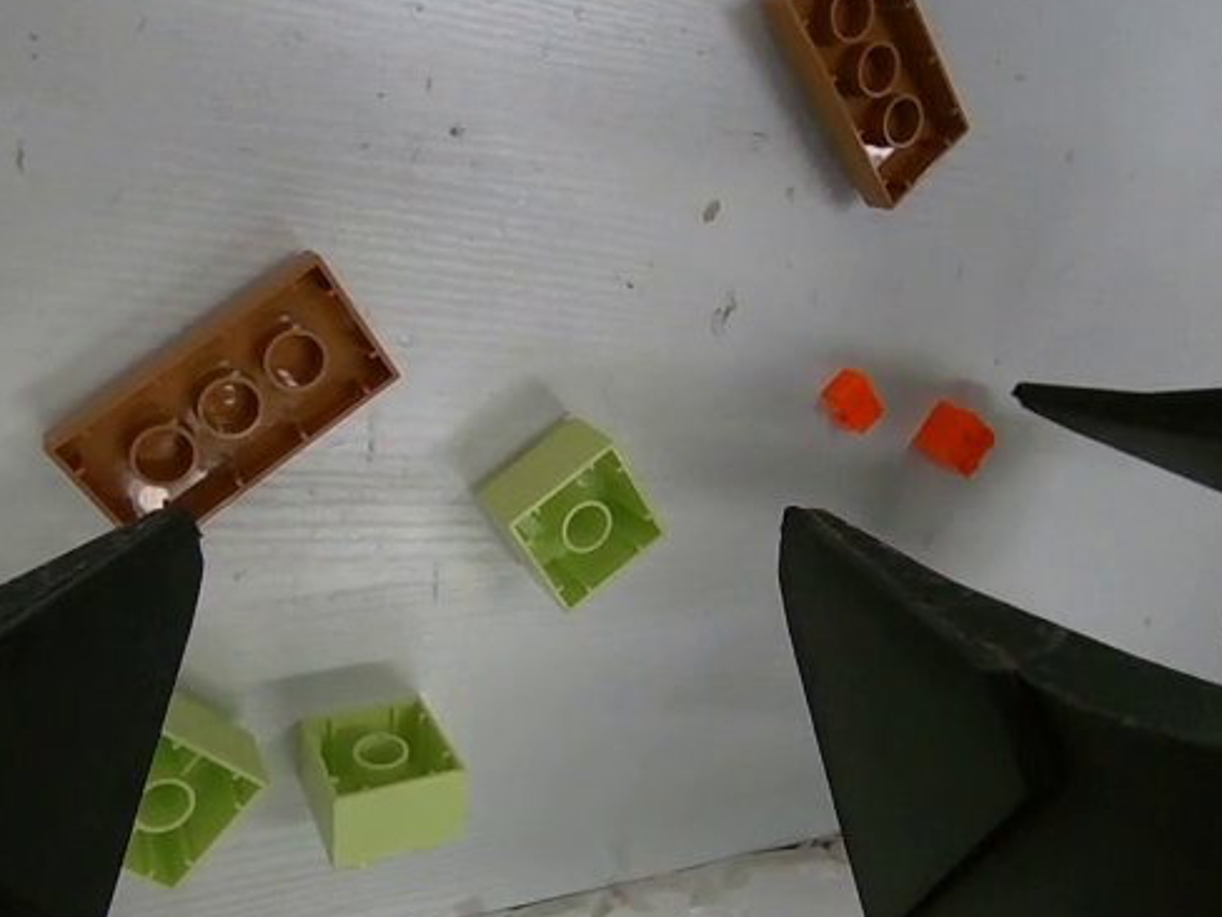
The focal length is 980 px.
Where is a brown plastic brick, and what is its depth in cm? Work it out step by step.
Location: (231, 397)
Edge pixels: (93, 499), (354, 312)
Size in the image = sqrt((354 - 93)**2 + (499 - 312)**2) = 321 px
True size ~ 6.4 cm
Distance = focal length * true size / size in the image = 980 * 6.4 / 321 = 19.5 cm
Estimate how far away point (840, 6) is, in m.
0.234
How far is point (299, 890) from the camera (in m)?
0.254
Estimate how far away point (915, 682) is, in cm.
9.9
